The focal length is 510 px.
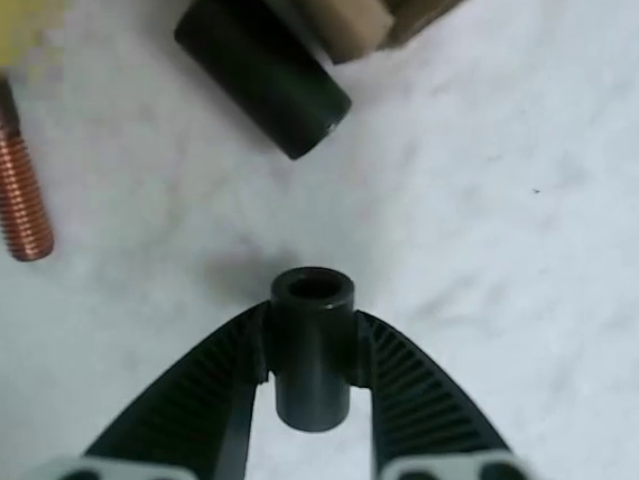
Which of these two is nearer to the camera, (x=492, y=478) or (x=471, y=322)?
(x=492, y=478)

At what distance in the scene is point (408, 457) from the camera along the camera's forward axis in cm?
8.0

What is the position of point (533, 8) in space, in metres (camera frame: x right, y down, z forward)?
(0.046, -0.050, 0.111)

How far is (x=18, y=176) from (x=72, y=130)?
0.01 meters

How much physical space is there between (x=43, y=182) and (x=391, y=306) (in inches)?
3.44

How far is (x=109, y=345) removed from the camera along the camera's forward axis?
12.7 centimetres

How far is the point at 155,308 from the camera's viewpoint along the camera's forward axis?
0.12 meters

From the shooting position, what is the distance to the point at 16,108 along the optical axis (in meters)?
0.11

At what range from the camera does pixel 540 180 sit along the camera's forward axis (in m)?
0.12

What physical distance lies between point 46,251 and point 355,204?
7.2 cm

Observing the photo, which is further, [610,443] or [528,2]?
[610,443]

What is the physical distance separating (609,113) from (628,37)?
0.66 inches

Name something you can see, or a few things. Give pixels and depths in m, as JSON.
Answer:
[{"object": "held sleeve", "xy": [313, 362], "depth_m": 0.110}, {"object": "loose sleeve", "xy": [261, 82], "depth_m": 0.096}]

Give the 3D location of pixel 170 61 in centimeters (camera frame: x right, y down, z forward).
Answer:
(-3.1, -3.8, 10.7)

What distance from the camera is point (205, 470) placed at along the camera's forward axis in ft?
0.25

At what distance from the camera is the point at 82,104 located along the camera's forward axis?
108 millimetres

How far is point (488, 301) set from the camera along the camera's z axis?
0.13 metres
